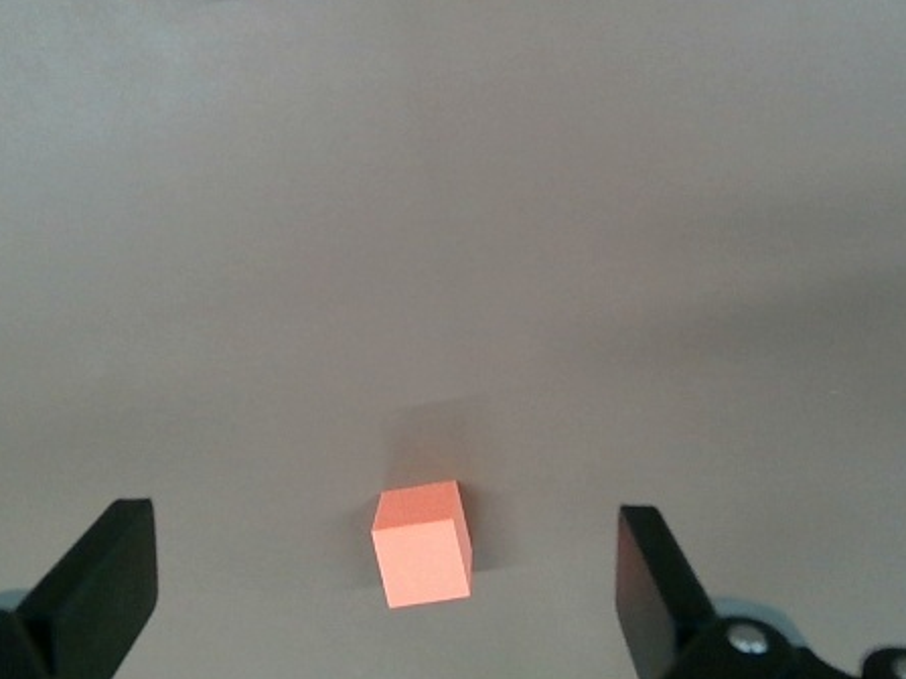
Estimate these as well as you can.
please estimate depth for the cube at (420, 525)
A) 1609 millimetres B) 949 millimetres C) 560 millimetres D) 330 millimetres
Answer: C)
Would the cube at (420, 525) make it through a 100 millimetres-wide passage?
A) Yes B) No
Answer: A)
